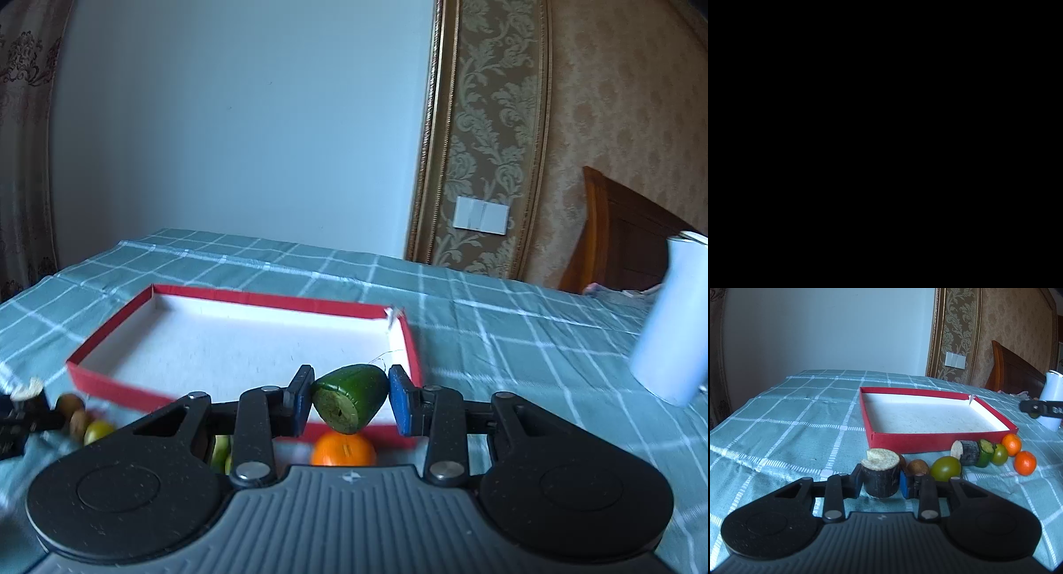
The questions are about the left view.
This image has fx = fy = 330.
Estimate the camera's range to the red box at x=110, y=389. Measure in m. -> 0.213
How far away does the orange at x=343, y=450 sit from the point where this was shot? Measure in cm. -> 19.6
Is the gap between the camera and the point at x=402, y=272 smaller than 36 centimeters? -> No
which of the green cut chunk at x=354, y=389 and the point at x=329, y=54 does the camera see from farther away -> point at x=329, y=54
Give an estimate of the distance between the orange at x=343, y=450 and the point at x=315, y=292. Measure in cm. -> 32.5
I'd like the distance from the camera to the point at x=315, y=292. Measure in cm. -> 50.0
